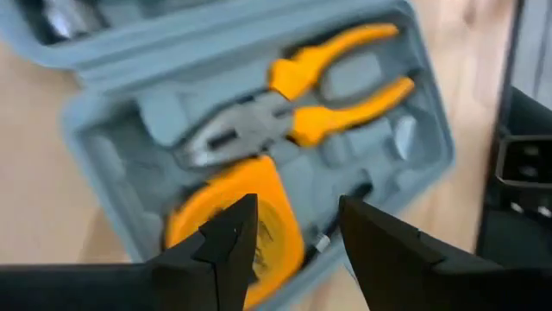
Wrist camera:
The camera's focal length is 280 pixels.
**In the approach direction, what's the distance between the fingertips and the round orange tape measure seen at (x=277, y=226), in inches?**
The round orange tape measure seen at (x=277, y=226) is 0.9 in ahead.

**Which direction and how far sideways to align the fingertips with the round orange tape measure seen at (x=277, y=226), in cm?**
Maybe 1.1 cm to the left.

